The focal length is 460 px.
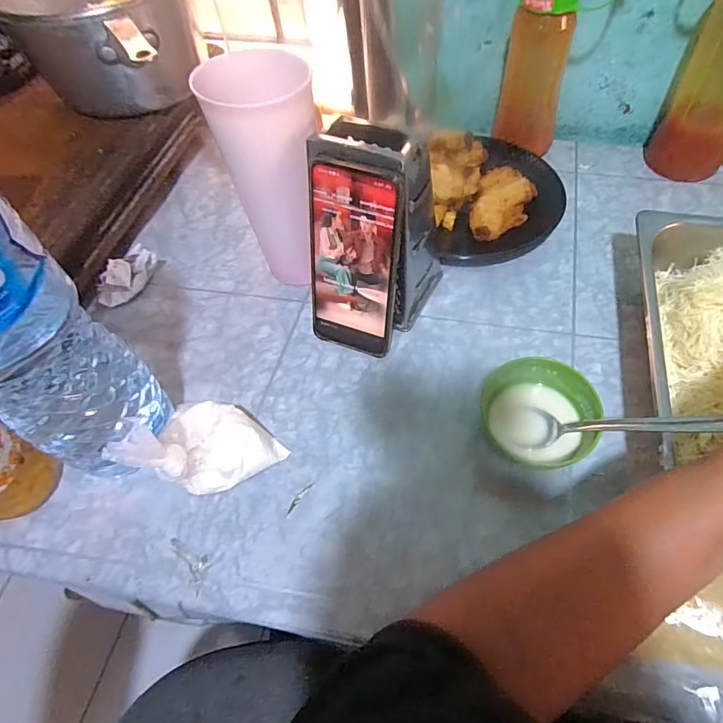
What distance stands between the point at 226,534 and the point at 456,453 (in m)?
0.191

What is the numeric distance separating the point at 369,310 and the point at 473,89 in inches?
14.86

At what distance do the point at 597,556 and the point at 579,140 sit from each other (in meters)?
0.568

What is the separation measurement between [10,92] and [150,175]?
7.63 inches

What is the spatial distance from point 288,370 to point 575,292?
0.297 m

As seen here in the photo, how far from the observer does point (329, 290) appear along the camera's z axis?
42.1 centimetres

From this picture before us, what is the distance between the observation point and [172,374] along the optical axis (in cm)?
45.3

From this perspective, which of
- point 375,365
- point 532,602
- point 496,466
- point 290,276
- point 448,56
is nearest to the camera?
point 532,602

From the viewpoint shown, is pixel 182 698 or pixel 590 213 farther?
pixel 182 698

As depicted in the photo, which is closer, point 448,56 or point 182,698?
point 448,56

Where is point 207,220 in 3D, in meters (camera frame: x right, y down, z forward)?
(-0.176, -0.164, 0.568)

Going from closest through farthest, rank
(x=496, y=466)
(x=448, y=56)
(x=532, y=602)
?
(x=532, y=602)
(x=496, y=466)
(x=448, y=56)

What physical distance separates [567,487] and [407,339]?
196 mm

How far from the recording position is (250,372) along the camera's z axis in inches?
17.55

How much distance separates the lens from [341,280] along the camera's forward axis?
40.9 cm

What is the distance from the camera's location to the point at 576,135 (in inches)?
23.80

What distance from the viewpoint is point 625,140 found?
587mm

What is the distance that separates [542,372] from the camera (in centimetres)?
37.4

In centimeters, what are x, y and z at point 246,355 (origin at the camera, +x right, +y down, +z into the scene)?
(-10.7, -0.6, 45.6)

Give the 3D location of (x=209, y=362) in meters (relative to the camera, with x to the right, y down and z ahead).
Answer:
(-0.141, 0.001, 0.458)

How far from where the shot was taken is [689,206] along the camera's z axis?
1.672 feet

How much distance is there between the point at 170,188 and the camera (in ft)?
1.990

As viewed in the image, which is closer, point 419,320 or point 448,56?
point 419,320
